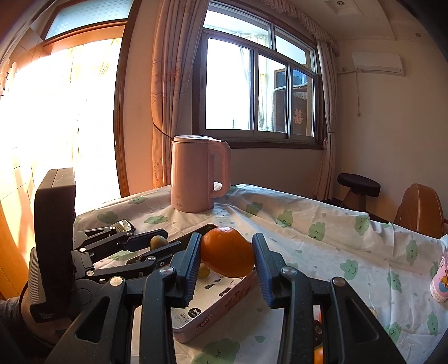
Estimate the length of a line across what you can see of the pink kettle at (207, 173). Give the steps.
True span ≈ 16.9 cm
Endpoints: (171, 173), (229, 174)
Span in pixels = √((229 − 171)² + (174 − 173)²) = 58 px
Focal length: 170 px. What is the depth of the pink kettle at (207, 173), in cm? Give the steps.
Distance from the camera = focal length × true span / span in pixels = 170 × 16.9 / 58 = 49.5 cm
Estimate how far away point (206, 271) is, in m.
0.262
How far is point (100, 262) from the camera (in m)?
0.262
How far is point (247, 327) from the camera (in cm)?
17.8
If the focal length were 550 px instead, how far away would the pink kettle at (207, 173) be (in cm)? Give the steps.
Distance from the camera = focal length × true span / span in pixels = 550 × 16.9 / 58 = 160.3 cm
